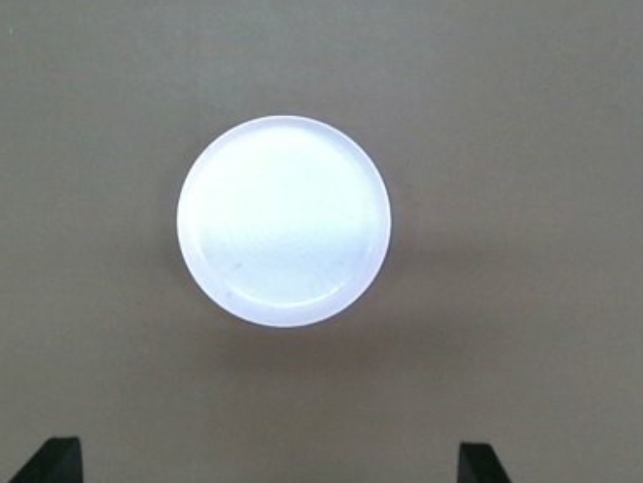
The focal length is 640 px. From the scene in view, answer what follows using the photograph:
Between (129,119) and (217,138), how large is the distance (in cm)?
7.9

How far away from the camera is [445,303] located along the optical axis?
588mm

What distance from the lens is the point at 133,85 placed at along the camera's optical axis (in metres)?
0.545

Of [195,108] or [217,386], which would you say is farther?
[217,386]

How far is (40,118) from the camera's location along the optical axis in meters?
0.547

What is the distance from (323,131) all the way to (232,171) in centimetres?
8.7

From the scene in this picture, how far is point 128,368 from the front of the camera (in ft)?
1.924

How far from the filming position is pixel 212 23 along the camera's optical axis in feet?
1.769

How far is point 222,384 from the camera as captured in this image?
1.944 ft

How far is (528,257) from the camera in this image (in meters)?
0.583

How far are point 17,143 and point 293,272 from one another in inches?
10.45

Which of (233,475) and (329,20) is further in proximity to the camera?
(233,475)

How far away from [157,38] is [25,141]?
0.146 meters

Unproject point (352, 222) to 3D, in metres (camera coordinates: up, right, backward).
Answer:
(0.017, 0.028, -0.568)

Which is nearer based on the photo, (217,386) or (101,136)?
(101,136)

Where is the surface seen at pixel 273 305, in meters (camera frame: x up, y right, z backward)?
(-0.057, -0.043, -0.576)

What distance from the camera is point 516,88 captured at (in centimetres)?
55.8

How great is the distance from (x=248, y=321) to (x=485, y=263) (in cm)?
22.1

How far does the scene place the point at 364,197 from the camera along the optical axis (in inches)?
22.14

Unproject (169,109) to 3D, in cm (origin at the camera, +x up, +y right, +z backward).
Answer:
(11.4, -13.2, -55.0)

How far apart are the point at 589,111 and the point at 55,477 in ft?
1.787
